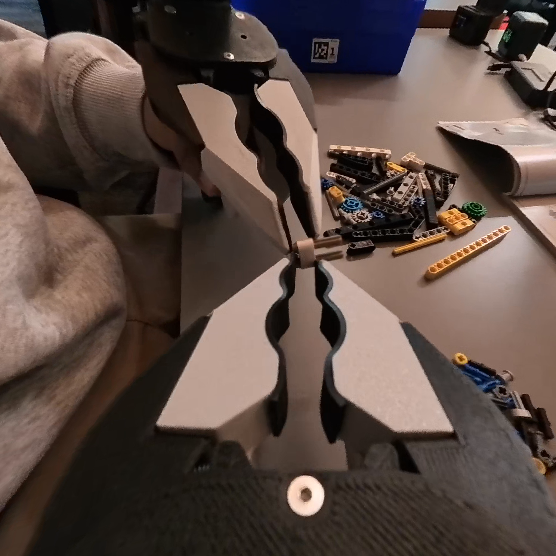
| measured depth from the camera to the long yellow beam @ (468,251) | 23.4 cm |
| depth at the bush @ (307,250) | 14.6 cm |
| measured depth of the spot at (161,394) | 7.3 cm |
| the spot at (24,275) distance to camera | 15.5 cm |
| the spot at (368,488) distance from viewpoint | 4.8 cm |
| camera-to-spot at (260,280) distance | 11.4 cm |
